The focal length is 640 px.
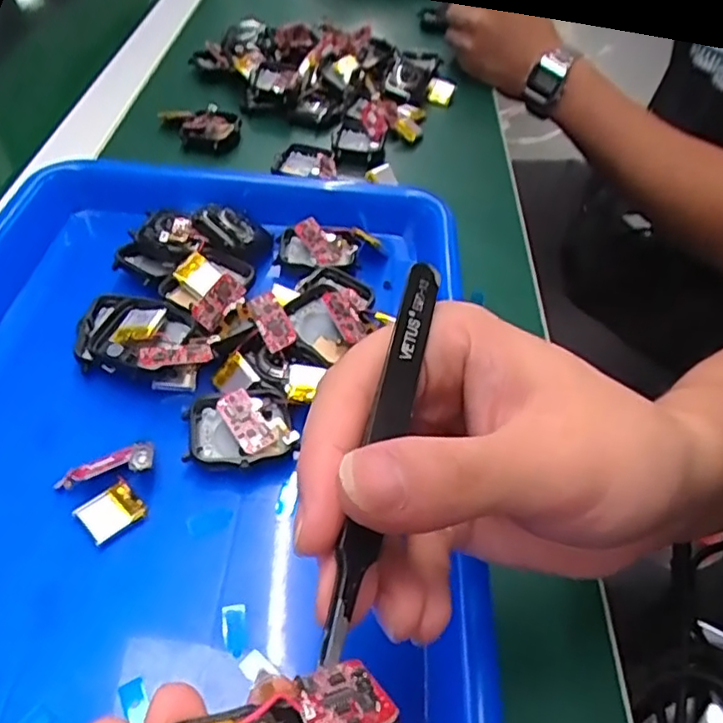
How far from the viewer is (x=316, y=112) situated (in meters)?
0.516

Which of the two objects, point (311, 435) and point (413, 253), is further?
point (413, 253)

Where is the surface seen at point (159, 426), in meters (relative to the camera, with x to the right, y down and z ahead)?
(-0.088, 0.029, 0.278)

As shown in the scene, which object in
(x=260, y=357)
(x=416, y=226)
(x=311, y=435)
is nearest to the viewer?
(x=311, y=435)

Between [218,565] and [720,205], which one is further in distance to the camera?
[720,205]

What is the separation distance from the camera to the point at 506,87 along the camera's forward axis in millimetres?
577

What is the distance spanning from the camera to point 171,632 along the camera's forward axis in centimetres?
22.5

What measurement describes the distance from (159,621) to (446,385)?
0.454 feet

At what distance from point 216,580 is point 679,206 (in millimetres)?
519

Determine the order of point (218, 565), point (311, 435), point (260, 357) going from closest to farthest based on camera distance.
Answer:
point (311, 435), point (218, 565), point (260, 357)

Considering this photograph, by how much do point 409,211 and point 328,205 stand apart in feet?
0.166

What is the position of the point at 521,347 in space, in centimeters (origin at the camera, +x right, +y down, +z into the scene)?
(4.6, -0.4, 18.2)

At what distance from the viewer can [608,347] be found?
2.090 feet

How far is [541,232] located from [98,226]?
1.692 ft

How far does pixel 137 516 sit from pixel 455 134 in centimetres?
40.2

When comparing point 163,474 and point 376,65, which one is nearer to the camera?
point 163,474

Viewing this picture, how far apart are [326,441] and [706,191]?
0.526 meters

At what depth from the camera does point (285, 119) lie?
0.509 m

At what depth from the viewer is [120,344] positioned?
29.2 centimetres

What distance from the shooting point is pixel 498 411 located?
0.570 feet

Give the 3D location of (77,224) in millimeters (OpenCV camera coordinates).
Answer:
(-171, -83, 383)

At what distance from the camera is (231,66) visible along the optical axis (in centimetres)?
53.3

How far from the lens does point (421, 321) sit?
17.7 centimetres
